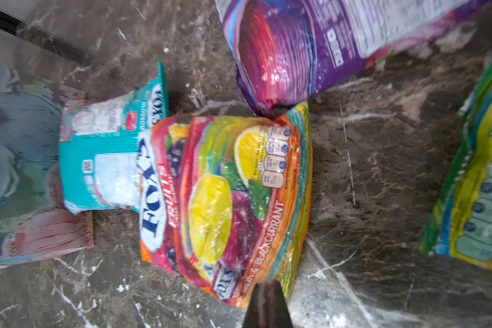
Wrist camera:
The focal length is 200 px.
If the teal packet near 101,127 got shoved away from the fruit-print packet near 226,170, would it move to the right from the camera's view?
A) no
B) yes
A
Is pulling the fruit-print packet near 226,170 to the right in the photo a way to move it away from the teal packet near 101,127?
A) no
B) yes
B
